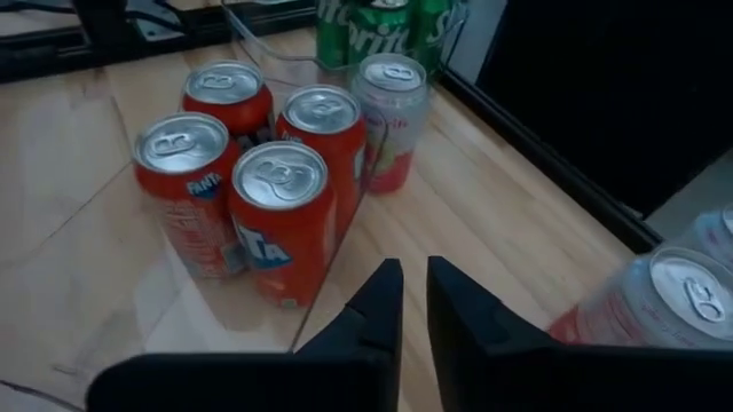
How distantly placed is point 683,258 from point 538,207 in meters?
0.181

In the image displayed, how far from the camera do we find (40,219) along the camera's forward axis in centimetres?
32.7

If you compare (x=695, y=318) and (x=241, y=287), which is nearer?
(x=695, y=318)

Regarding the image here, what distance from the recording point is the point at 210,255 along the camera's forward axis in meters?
0.260

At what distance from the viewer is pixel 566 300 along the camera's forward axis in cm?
32.6

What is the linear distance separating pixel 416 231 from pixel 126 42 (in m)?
0.446

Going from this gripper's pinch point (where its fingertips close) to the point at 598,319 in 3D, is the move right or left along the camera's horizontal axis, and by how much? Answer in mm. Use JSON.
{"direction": "right", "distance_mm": 133}

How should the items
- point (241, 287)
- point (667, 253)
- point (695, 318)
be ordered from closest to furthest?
point (695, 318) → point (667, 253) → point (241, 287)

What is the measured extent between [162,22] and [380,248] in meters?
0.444

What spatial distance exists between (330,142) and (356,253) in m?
0.125

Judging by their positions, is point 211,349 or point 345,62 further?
point 345,62

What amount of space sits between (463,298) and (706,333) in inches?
7.42

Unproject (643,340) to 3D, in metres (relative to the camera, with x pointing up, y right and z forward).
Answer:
(-0.074, 0.151, 0.203)

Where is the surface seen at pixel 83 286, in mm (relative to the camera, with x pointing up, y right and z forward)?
(-64, -227, 292)

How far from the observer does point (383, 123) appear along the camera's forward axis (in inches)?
11.94

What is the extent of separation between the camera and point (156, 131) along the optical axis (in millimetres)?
225

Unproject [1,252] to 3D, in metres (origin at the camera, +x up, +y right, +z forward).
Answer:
(-0.038, -0.303, 0.304)

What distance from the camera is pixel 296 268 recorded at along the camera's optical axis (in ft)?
0.787

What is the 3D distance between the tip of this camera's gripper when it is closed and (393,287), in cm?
2.8

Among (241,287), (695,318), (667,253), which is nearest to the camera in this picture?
(695,318)

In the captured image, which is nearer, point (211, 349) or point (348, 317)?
point (348, 317)

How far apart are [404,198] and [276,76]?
25.8 cm

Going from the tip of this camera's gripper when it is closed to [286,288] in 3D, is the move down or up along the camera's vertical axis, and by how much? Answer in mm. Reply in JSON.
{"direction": "down", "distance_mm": 39}

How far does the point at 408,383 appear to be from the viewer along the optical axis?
27.1cm

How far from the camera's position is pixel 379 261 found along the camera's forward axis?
33.3 cm

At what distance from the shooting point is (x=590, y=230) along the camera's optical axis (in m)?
0.380

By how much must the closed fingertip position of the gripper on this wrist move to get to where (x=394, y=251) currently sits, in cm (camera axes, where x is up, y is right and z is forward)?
(-2.2, 1.3, 23.3)
